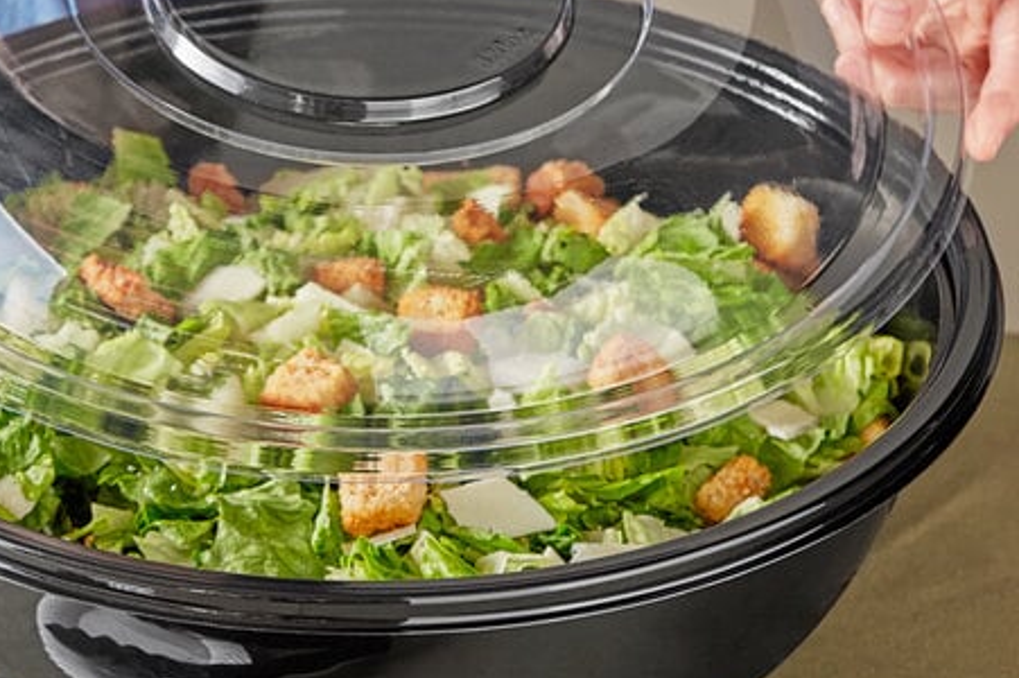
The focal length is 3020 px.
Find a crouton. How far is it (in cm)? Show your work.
Location: (308, 383)
Edges: (263, 387), (355, 383)
Size in the image = sqrt((355 - 263)**2 + (387 - 383)**2) = 92 px
Actual size ~ 2.6 cm
Depth = focal length * actual size / size in the image = 3020 * 2.6 / 92 = 85.3 cm
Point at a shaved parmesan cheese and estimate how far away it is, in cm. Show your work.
Location: (498, 507)
Edges: (441, 493), (556, 523)
Size in the image = sqrt((556 - 441)**2 + (523 - 493)**2) = 119 px
Actual size ~ 3.7 cm
Depth = focal length * actual size / size in the image = 3020 * 3.7 / 119 = 93.9 cm
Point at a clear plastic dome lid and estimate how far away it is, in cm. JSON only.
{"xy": [346, 109], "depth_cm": 91.2}
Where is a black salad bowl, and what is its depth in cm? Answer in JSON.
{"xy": [367, 642], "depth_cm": 85.3}
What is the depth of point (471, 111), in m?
0.92
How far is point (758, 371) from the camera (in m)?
0.88
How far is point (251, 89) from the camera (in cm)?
91.7
